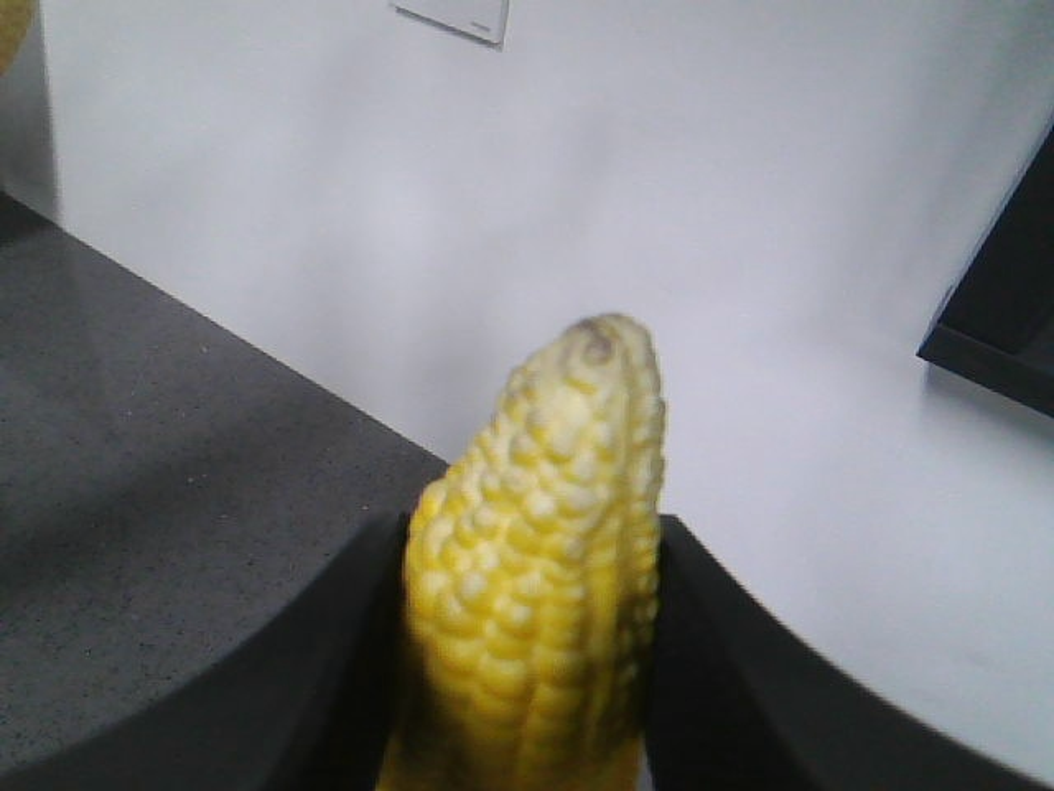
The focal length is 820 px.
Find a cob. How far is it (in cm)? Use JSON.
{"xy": [532, 575], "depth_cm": 9.5}
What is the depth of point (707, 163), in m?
0.482
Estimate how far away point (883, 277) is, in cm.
45.0
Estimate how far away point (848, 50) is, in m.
0.416
